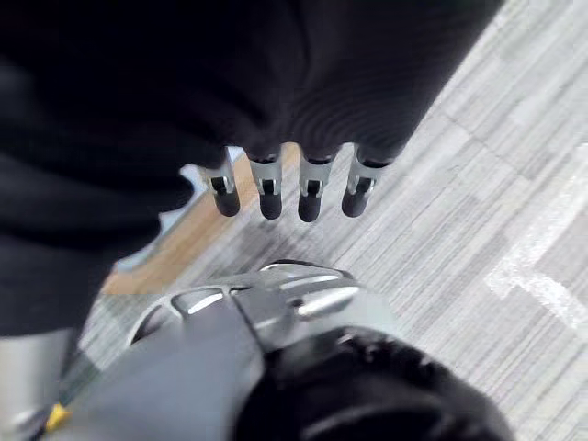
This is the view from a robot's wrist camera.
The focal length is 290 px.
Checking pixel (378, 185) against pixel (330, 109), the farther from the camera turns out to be pixel (378, 185).
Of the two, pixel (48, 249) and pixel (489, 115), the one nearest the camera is pixel (48, 249).
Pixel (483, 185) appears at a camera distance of 63 cm.
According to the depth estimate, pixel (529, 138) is 62 cm from the camera.
